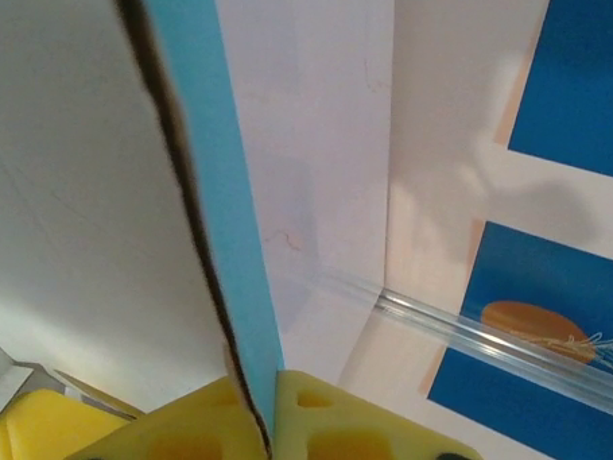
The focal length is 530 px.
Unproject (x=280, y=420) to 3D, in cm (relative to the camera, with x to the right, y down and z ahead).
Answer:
(-0.4, 2.6, 7.4)

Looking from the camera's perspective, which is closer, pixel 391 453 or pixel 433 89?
pixel 391 453

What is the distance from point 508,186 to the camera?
0.63m

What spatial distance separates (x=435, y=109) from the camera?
59.1cm

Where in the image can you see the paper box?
(210,150)

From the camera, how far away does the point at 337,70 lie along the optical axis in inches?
16.45

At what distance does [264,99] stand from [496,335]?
0.68m

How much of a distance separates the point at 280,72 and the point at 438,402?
66.9 cm

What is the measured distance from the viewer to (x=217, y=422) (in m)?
0.07

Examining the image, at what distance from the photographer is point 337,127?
0.46 metres

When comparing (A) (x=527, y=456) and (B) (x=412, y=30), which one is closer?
(B) (x=412, y=30)

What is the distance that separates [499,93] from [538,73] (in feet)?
0.14

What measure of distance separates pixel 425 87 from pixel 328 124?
0.19m

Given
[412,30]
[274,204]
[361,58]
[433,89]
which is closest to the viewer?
[274,204]

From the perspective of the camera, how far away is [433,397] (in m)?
0.85

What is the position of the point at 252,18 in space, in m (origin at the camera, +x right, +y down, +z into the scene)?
(-0.029, -0.116, 0.282)

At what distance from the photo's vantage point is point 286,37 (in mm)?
324

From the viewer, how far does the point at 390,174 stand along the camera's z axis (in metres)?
0.70
